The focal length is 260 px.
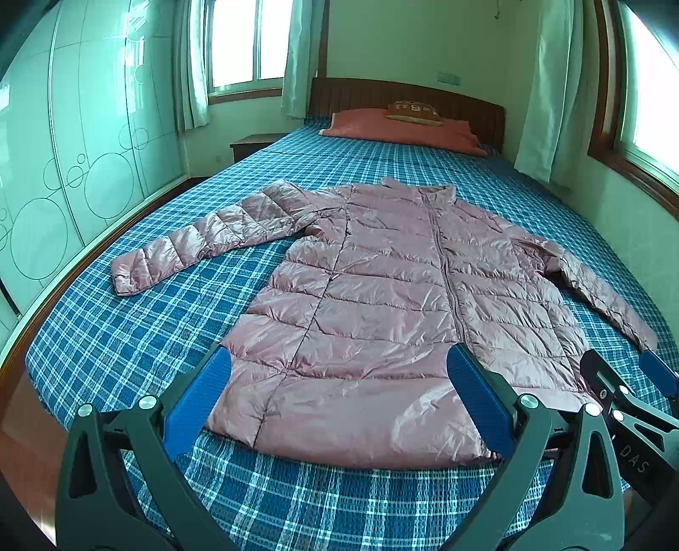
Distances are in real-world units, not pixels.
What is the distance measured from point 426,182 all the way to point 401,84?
4.204 ft

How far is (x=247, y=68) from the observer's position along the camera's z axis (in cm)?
170.6

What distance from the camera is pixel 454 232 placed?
0.485 meters

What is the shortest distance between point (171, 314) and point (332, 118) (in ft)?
5.580

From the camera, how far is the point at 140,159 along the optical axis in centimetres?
157.0

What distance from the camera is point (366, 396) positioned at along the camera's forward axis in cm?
22.2

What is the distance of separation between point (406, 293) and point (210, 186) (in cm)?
66.4

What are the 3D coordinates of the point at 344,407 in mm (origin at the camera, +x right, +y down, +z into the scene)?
(2, 118, 212)

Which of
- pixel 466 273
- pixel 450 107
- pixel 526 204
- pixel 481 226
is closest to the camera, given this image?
pixel 466 273

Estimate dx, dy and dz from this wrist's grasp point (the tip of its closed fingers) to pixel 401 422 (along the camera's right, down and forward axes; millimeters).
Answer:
(51, 93, 66)

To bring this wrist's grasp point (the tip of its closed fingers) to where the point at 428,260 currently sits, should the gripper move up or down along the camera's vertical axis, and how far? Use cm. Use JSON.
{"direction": "up", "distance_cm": 5.6}

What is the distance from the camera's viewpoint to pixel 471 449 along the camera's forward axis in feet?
0.554

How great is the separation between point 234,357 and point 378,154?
1.048 metres

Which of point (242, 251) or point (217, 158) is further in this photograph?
point (217, 158)

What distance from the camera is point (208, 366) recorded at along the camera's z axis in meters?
0.091

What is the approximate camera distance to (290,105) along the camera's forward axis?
1577 millimetres

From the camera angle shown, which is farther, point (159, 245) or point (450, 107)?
point (450, 107)

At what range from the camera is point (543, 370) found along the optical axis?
23.9 centimetres

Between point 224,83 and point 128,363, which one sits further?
point 224,83

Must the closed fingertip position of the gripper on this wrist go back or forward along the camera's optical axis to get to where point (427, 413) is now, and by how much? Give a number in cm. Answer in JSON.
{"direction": "forward", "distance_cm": 7.1}

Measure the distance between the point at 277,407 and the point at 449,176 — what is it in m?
0.975

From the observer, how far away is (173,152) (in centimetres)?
193.6

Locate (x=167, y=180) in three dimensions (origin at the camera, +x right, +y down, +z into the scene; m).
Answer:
(-1.656, -0.889, 1.969)

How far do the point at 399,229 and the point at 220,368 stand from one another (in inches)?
16.65

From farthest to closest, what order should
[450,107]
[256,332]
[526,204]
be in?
[450,107]
[526,204]
[256,332]

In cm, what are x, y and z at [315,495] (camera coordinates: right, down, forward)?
(-2.3, 18.8, 16.3)

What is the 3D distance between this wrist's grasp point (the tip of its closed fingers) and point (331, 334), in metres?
0.163
